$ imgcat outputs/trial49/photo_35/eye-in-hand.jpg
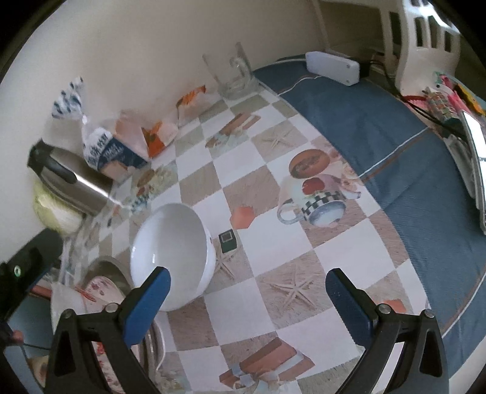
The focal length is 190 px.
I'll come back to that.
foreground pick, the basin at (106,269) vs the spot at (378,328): spot at (378,328)
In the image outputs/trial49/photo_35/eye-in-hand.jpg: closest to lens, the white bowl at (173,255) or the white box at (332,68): white bowl
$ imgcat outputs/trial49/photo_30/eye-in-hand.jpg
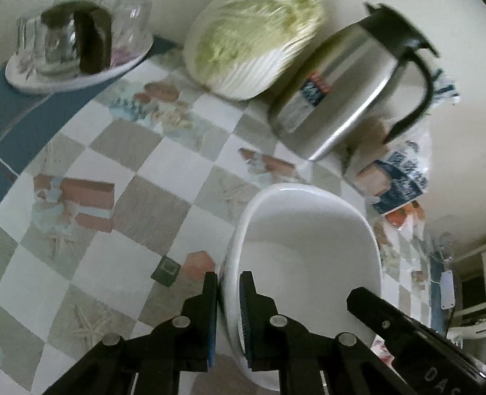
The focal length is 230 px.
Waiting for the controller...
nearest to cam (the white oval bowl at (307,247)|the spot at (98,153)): white oval bowl at (307,247)
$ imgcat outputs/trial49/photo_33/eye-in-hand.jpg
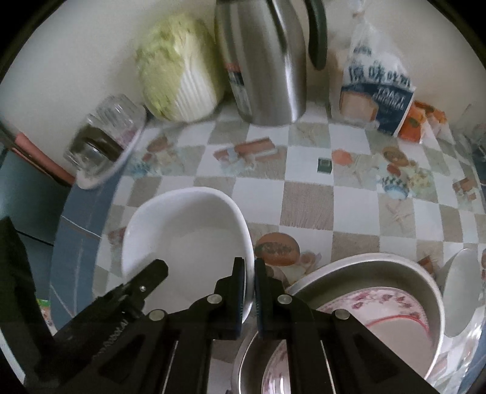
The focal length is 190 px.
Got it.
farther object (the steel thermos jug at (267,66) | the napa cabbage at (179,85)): napa cabbage
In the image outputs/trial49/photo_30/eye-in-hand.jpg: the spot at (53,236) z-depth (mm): 146
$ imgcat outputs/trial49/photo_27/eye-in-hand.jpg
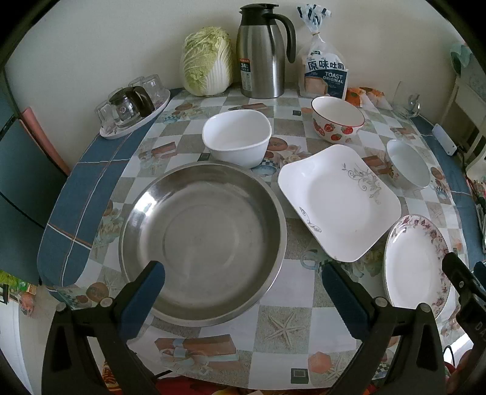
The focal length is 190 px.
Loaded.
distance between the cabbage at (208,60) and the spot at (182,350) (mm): 576
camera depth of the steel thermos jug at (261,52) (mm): 332
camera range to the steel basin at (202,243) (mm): 255
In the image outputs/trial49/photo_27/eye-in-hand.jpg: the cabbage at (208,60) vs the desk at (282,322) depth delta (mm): 159
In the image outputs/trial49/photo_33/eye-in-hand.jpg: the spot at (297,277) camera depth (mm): 200
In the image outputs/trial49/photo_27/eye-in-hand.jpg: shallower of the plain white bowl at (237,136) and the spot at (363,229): spot at (363,229)
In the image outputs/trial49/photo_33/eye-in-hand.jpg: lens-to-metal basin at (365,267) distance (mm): 134
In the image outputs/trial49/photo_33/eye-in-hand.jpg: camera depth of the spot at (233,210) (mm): 129
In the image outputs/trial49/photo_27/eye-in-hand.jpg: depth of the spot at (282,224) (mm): 223
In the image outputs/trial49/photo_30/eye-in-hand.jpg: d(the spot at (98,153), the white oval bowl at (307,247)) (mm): 223
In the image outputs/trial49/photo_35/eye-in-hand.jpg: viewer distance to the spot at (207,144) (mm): 303
